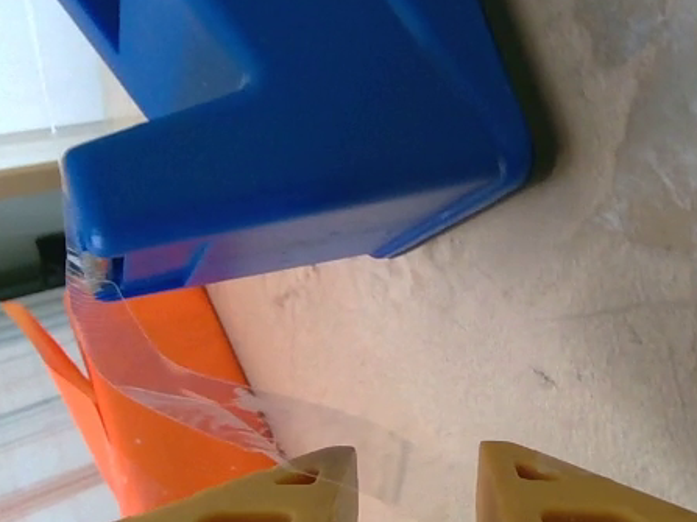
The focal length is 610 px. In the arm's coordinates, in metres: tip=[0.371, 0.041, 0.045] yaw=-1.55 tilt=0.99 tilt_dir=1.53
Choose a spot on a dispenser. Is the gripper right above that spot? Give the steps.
Dispenser: pixel (295, 83)
Where the gripper would land: (579, 408)
Error right in the picture ≈ -0.019 m
Error up in the picture ≈ 0.059 m
Picture right, in the arm's axes = (cos(yaw), sin(yaw)) = (cos(-1.55), sin(-1.55)) = (0.021, -1.000)
Picture up, in the arm's axes = (-sin(yaw), cos(yaw)) = (1.000, 0.021)
Move = error right × picture right + error up × picture up = -0.019 × (0.021, -1.000) + 0.059 × (1.000, 0.021) = (0.059, 0.020) m
New position = tip + move = (0.371, 0.041) + (0.059, 0.020) = (0.430, 0.061) m
Distance to move = √(0.059² + 0.020²) = 0.062 m
Lined up (within 0.02 m)? 0.062 ≥ 0.02, so no
